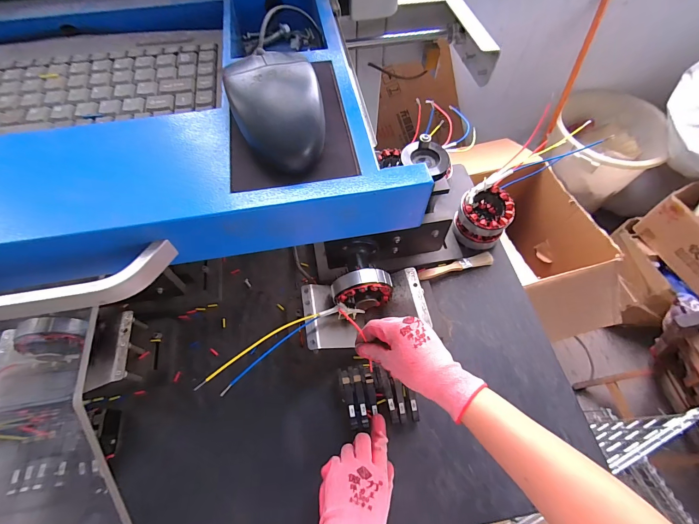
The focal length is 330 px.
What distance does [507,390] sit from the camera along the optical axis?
0.490 meters

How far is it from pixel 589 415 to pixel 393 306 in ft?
2.679

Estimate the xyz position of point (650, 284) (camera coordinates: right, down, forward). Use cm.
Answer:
(101.5, 7.7, 111.4)

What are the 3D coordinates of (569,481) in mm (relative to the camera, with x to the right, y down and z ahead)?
(182, 182, 274)

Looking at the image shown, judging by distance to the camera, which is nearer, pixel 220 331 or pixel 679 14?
pixel 220 331

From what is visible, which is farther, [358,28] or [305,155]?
[358,28]

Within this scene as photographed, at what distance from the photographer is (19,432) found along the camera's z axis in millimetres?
412

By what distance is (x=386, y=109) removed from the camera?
1.305m

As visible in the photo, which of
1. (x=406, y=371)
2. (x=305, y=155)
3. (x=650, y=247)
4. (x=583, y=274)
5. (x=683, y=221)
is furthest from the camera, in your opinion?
(x=650, y=247)

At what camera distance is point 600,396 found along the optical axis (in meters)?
1.159

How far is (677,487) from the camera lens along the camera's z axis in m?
1.090

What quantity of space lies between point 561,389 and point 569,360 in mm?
968

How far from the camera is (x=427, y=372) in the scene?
13.70 inches

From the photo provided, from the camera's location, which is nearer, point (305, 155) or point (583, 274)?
point (305, 155)

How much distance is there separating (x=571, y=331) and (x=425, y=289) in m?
0.690

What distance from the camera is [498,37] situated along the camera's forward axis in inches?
44.18

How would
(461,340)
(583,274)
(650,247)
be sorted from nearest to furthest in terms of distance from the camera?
1. (461,340)
2. (583,274)
3. (650,247)

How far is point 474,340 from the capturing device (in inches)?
20.72

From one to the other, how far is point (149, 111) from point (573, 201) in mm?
1137

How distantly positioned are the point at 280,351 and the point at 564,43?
55.73 inches

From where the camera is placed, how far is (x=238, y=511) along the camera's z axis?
16.85 inches

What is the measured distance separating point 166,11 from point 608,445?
3.386 feet

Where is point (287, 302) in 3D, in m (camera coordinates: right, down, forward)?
(-0.107, 0.069, 0.553)
